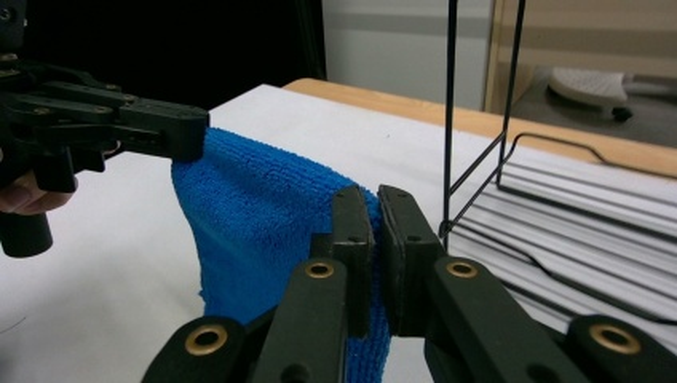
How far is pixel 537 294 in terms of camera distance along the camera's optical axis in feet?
0.800

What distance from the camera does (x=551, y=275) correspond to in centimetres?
25.4

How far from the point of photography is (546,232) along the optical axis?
286 mm

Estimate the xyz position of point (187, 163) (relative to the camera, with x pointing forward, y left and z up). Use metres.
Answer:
(0.185, 0.080, 0.015)

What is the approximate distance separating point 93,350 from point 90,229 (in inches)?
6.81

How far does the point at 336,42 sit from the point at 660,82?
160.1cm

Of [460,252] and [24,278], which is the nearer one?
[460,252]

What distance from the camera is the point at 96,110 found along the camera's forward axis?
16.5 centimetres

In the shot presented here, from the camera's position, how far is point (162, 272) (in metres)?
0.315

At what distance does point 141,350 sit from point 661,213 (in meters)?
0.425

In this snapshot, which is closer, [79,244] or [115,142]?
[115,142]

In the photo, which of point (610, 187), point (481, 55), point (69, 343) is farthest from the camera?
point (481, 55)

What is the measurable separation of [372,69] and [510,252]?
1.642 metres

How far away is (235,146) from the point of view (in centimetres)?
17.2

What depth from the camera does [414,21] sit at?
148.6 cm

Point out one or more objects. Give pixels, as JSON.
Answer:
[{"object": "cloth", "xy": [256, 216]}]

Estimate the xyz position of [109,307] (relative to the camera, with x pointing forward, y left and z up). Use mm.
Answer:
(292, 194, -99)

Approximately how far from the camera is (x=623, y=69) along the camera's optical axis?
3.693ft
